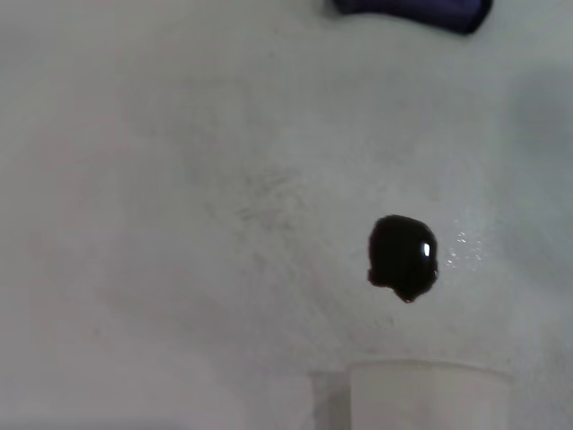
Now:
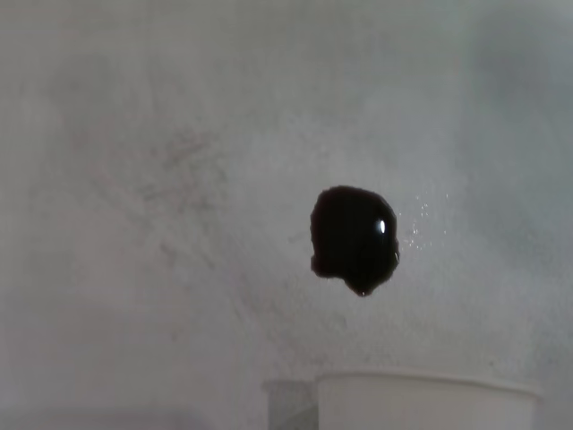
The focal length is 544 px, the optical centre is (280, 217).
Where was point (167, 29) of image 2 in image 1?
[255, 78]
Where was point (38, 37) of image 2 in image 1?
[155, 84]
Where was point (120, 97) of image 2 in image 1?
[218, 133]
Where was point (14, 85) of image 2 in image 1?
[139, 122]
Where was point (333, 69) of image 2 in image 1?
[388, 113]
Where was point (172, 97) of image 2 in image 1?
[258, 134]
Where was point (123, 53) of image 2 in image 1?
[220, 98]
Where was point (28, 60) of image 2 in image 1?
[148, 102]
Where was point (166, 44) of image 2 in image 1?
[254, 91]
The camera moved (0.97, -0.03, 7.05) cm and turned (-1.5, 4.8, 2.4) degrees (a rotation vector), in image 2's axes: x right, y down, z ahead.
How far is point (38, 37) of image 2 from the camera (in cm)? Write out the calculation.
Match in image 1: (155, 84)
Lens distortion: small
With the camera's turn undone = (155, 84) rotated by (1.5, -4.8, -2.4) degrees = (99, 72)
Parallax in x = 99 - 38 = 61 px
Pixels from centre = 99 - 280 = -181 px
Depth = (focal length * move right - pixels from centre * move ahead) / parallax = (544 * 0.97 - (-181) * 7.05) / 61 = (527.68 - (-1276.05)) / 61 = 1803.73 / 61 = 29.6 cm
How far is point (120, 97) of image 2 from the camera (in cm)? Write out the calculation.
Match in image 1: (218, 133)
Lens distortion: small
With the camera's turn undone = (218, 133) rotated by (1.5, -4.8, -2.4) degrees = (167, 121)
Parallax in x = 167 - 120 = 47 px
Pixels from centre = 167 - 280 = -113 px
Depth = (focal length * move right - pixels from centre * move ahead) / parallax = (544 * 0.97 - (-113) * 7.05) / 47 = (527.68 - (-796.65)) / 47 = 1324.33 / 47 = 28.2 cm
